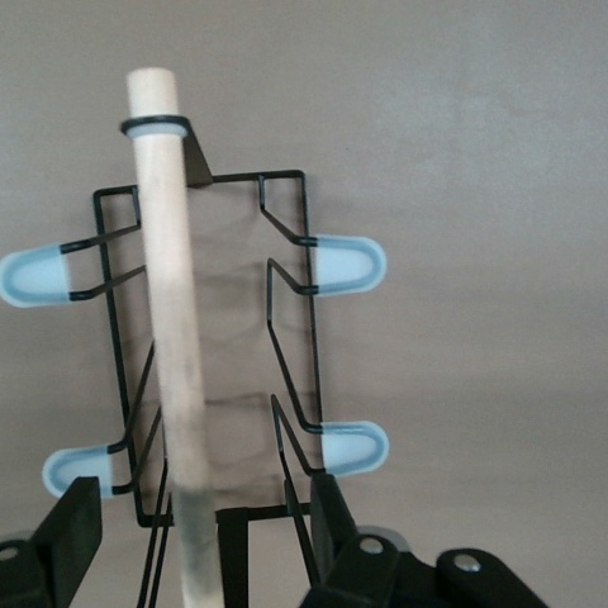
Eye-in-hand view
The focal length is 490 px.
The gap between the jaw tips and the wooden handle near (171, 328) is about 0.06 meters.
